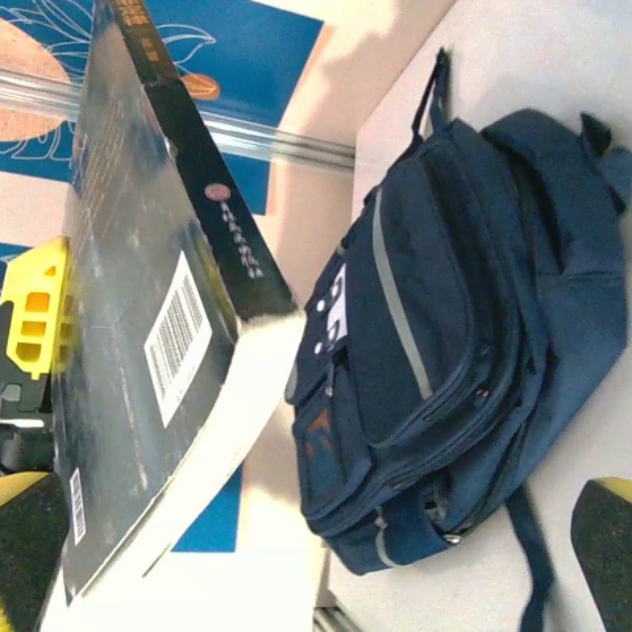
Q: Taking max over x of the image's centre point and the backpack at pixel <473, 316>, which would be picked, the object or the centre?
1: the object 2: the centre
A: 1
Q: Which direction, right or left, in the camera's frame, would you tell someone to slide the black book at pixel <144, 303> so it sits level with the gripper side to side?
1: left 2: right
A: 2
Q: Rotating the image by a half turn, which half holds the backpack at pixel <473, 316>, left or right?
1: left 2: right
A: 1
